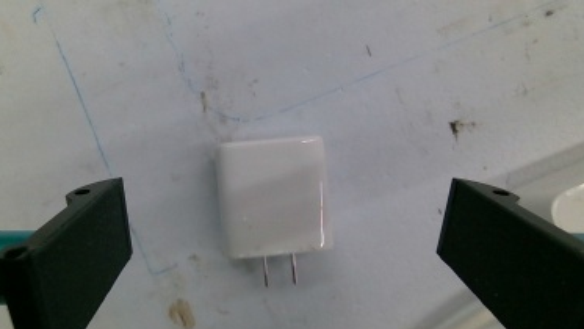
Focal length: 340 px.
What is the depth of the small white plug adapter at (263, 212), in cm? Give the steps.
Real span ~ 4.3 cm
Opposite edges: (221, 216), (322, 207)
Span in pixels = sqrt((322 - 221)**2 + (216 - 207)**2) = 101 px
Depth = focal length * real span / span in pixels = 340 * 4.3 / 101 = 14.5 cm
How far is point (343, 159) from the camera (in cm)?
16.9
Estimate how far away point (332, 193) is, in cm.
16.8
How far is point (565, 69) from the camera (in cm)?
17.0
